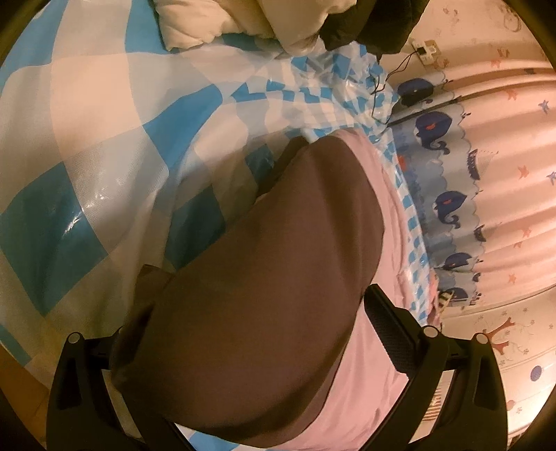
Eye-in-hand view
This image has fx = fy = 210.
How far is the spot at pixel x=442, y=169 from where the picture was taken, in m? About 0.842 m.
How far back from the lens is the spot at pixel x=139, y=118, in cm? It's about 9.1 cm away.
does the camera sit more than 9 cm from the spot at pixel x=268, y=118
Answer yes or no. yes
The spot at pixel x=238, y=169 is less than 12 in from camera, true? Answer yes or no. yes
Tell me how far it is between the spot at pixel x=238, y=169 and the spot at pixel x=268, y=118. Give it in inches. 3.1 in or so.
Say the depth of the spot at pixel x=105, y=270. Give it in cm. Maybe 7.4 cm.
